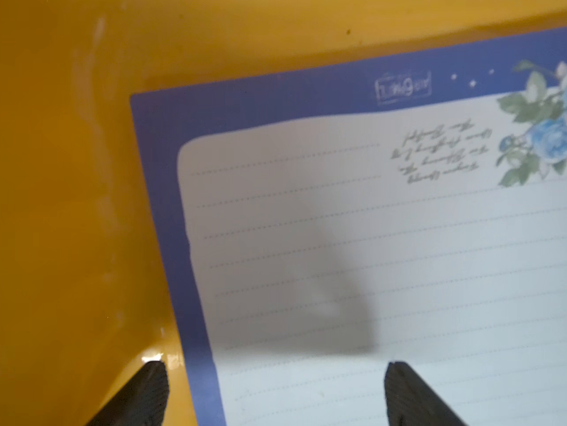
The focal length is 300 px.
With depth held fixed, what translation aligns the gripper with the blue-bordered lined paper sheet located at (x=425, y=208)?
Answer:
I'd say 4.9 centimetres right and 4.5 centimetres up.
